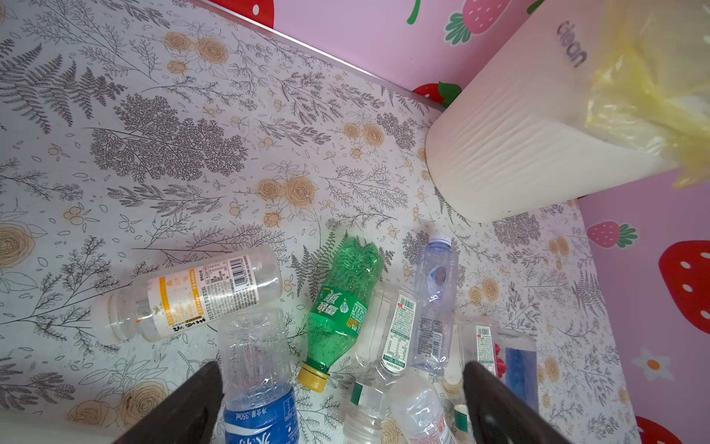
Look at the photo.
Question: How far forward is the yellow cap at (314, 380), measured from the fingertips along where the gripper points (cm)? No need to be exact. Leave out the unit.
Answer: 10

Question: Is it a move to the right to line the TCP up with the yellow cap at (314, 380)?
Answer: no

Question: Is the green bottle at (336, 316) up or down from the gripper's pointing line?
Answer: down

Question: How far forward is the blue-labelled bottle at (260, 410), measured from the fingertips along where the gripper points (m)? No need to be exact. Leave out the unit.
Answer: 0.07

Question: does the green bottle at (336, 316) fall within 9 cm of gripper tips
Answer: no

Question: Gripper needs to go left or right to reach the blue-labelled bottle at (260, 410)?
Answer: left

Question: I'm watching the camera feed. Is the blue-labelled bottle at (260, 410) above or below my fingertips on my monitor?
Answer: below

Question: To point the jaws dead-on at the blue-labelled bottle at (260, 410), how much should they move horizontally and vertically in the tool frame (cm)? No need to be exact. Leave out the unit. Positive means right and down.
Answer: -7, 13

